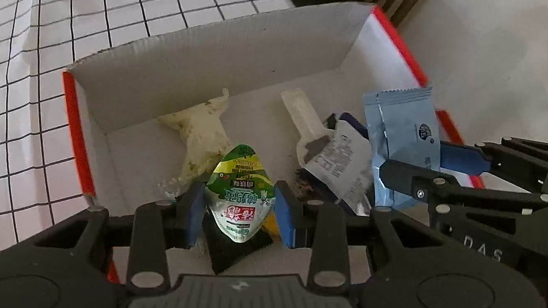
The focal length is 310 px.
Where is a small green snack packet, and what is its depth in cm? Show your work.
Location: (241, 192)
Endpoints: (221, 161), (258, 229)
Span in the image = √((258 - 221)² + (229 - 161)²) = 77 px
Actual span ≈ 3.8 cm
Distance = focal length × actual span / span in the image = 310 × 3.8 / 77 = 15.3 cm
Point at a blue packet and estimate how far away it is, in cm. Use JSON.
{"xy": [402, 123], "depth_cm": 18.4}
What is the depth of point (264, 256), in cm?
25.1
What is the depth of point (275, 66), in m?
0.302
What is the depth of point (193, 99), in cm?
29.5
